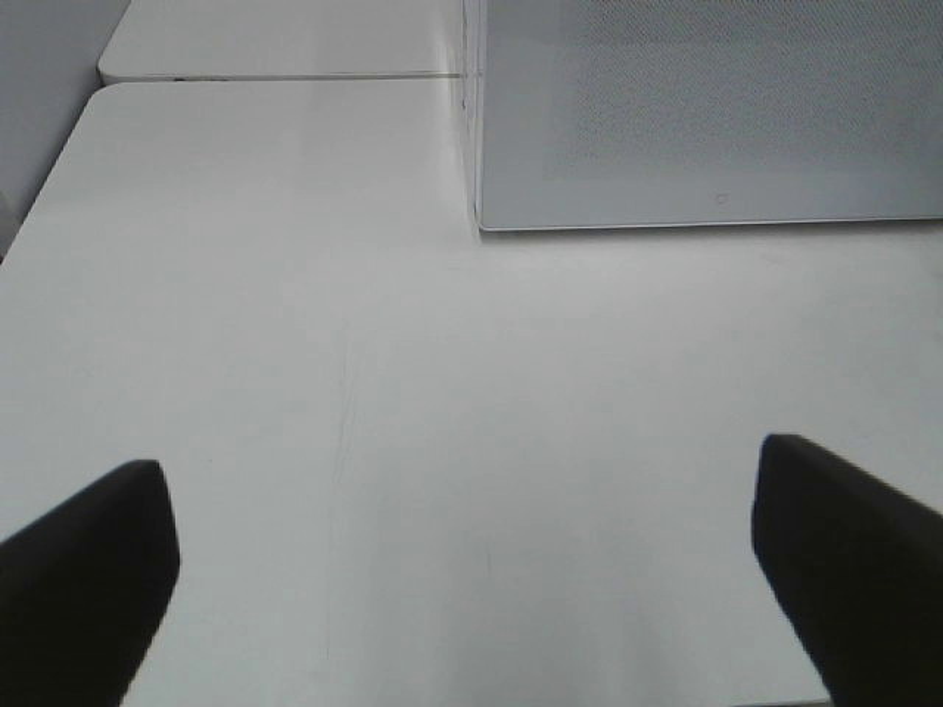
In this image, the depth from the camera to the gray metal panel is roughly 469 mm.
